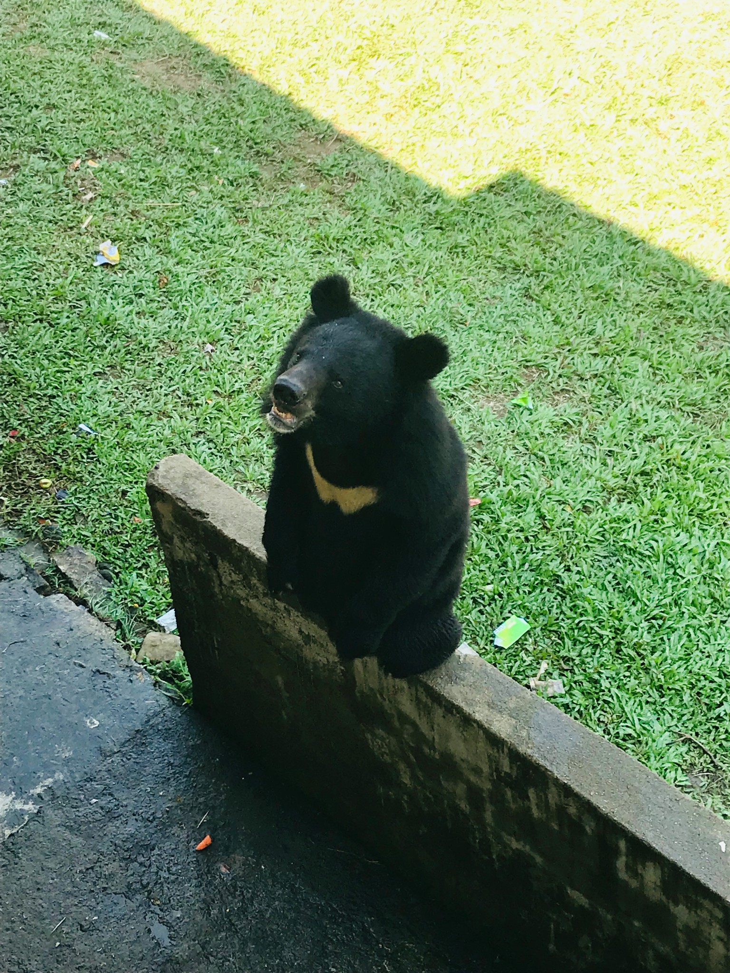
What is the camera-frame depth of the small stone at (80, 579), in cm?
388.7
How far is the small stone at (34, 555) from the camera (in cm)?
395.5
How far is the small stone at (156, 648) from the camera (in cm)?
366.4
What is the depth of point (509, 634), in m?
3.650
